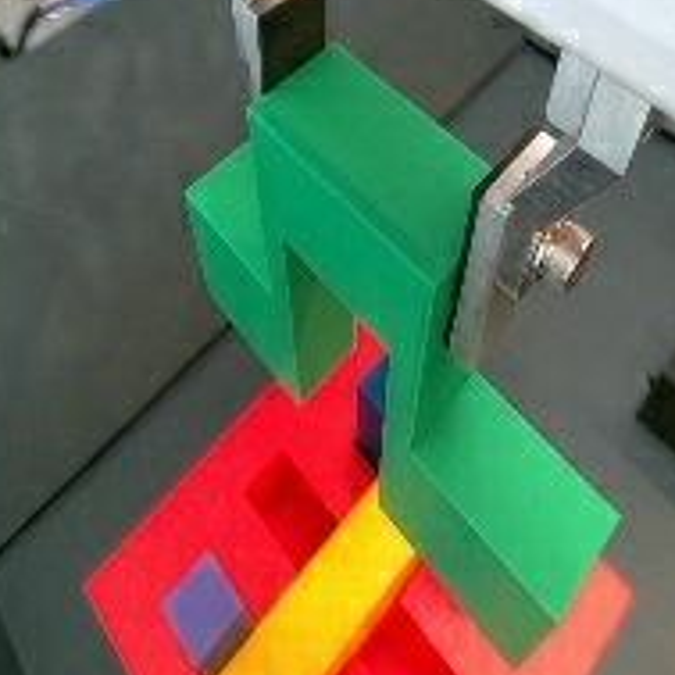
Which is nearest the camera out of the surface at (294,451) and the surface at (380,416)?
The surface at (380,416).
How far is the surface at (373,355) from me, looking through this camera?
About 39.5 centimeters.
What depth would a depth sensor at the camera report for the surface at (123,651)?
About 31.6 centimeters.
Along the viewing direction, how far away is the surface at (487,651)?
About 30.7 centimeters.
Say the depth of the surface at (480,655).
About 30.7 centimeters.
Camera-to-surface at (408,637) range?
About 33.2 centimeters.
